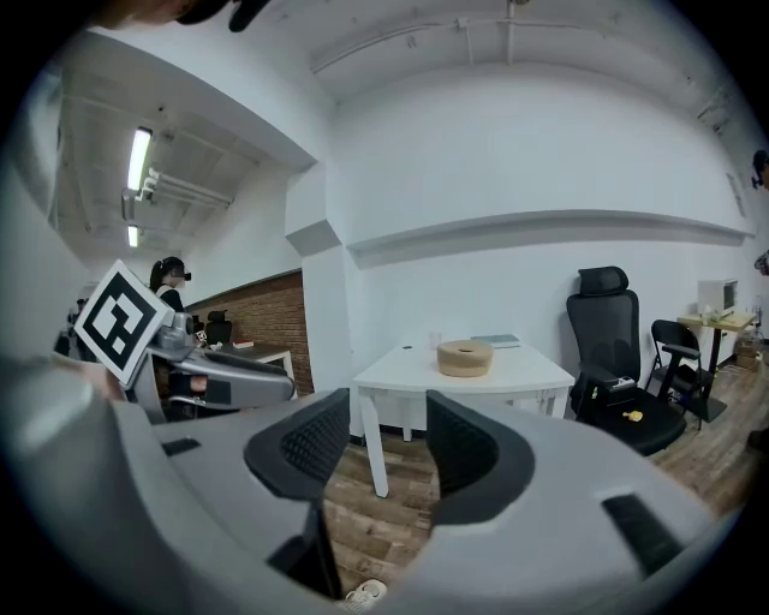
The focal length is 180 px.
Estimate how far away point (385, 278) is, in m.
1.285
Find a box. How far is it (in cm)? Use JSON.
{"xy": [465, 358], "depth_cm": 60.1}
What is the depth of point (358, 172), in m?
1.168
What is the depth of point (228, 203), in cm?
217.3
